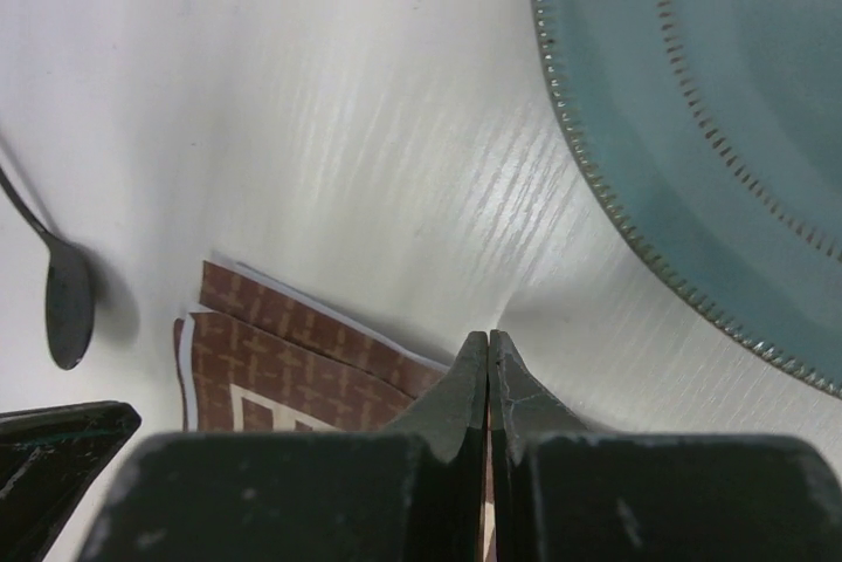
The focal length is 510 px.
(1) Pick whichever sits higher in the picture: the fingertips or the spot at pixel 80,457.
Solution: the fingertips
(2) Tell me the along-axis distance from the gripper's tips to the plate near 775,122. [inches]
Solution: 0.8 in
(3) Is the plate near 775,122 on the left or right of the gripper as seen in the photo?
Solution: right
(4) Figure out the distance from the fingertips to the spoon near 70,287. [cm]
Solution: 18.7 cm
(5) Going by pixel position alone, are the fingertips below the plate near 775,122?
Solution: yes
